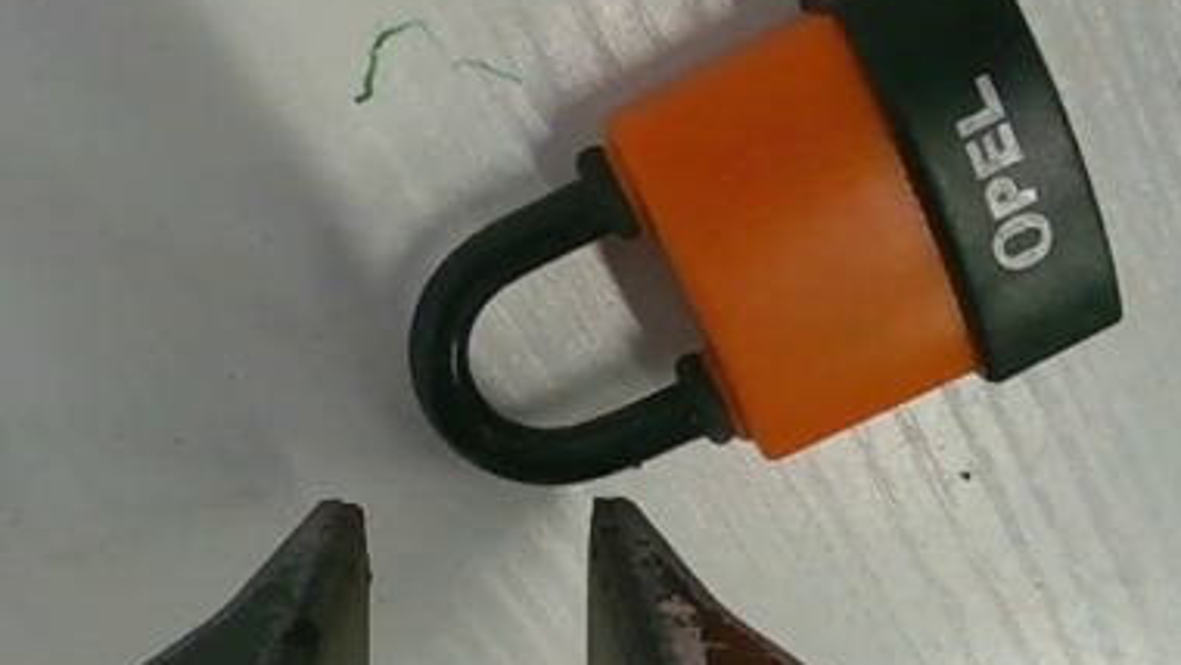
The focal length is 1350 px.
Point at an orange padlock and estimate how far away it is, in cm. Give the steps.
Location: (853, 184)
Opposite edges: (432, 420), (1060, 106)
Apparent span = √((1060 - 432)² + (420 - 106)²) = 702 px
True span ≈ 7.2 cm
Depth = focal length · true span / apparent span = 1350 · 7.2 / 702 = 13.8 cm
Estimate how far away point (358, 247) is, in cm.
15.0
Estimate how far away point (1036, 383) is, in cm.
16.5
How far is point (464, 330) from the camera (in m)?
0.147
